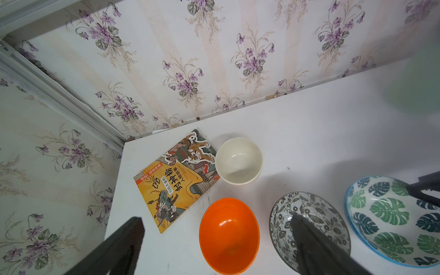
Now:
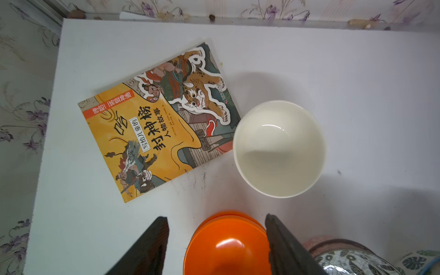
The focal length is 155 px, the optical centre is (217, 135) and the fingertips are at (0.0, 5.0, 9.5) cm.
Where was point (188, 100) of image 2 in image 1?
[191, 158]
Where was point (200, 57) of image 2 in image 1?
[194, 136]
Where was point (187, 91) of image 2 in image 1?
[190, 153]
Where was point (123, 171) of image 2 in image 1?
[158, 211]
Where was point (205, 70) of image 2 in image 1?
[197, 141]
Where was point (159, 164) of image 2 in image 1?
[179, 199]
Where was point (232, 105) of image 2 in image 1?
[215, 153]
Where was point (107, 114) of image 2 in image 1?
[148, 178]
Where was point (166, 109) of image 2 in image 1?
[180, 166]
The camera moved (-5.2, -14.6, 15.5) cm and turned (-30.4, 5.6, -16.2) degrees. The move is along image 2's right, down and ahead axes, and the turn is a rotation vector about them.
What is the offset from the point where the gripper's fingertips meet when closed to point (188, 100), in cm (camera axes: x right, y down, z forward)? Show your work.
In image 1: (191, 158)
Lens distortion: small, but non-square pixels can throw off triangulation
Depth ≈ 25.7 cm
Right of the camera ≈ -4.8 cm
Down from the camera ≈ -5.4 cm
From the fingertips = (right, down, depth) - fingertips = (-4.8, -5.4, 25.7) - (0.0, 5.0, 9.5) = (-4.8, -10.4, 16.2) cm
Between the fingers? no
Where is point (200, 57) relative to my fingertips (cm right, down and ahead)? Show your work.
In image 1: (194, 136)
Lens distortion: small, but non-square pixels can throw off triangulation
Depth ≈ 25.8 cm
Right of the camera ≈ -2.7 cm
Down from the camera ≈ -12.2 cm
From the fingertips = (right, down, depth) - fingertips = (-2.7, -12.2, 25.8) - (0.0, 5.0, 9.5) = (-2.7, -17.2, 16.3) cm
Between the fingers? no
